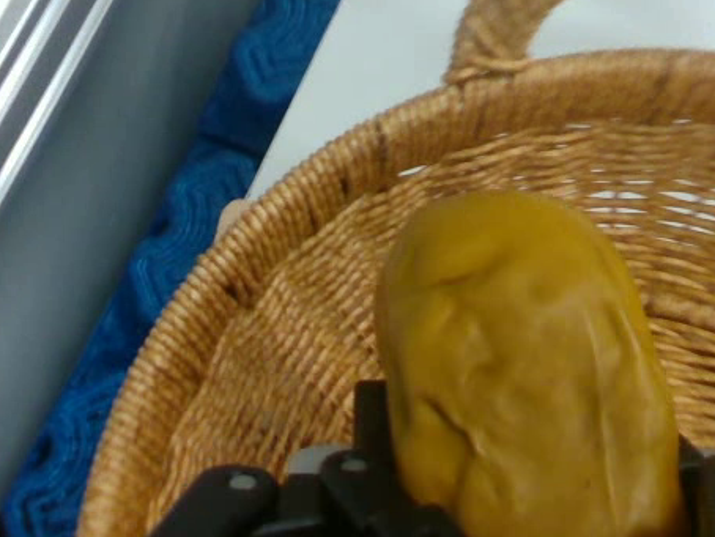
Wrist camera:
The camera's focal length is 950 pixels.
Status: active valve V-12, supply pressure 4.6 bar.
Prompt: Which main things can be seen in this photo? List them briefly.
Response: Woven basket, yellow-brown lumpy object, black gripper parts, blue patterned fabric, white surface, grey metallic surface

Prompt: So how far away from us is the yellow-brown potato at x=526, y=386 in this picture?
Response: 5.4 inches

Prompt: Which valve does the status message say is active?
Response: V-12

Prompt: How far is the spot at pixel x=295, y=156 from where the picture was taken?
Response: 13.7 inches

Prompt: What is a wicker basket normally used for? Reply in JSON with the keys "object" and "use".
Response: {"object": "wicker basket", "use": "holding or carrying things"}

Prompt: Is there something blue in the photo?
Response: Yes, there is.

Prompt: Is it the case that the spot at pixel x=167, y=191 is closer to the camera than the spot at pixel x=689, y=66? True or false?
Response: false

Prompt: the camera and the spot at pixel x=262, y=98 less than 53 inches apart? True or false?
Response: true

